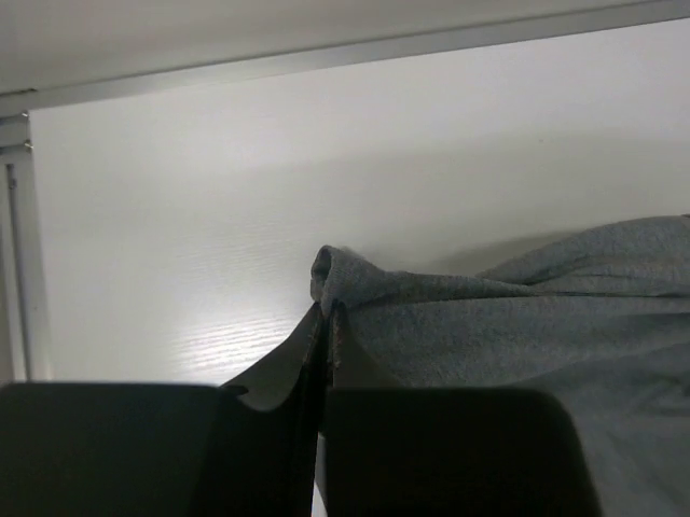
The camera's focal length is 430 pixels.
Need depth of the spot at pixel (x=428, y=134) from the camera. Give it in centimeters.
39.3 centimeters
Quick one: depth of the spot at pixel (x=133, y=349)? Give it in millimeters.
364 millimeters
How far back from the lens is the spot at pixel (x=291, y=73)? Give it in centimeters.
39.5 centimeters
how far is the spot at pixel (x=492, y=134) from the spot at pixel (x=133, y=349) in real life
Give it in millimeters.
381 millimeters
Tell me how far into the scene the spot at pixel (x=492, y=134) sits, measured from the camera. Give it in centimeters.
39.4 centimeters
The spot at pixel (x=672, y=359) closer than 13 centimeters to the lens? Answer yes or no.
No
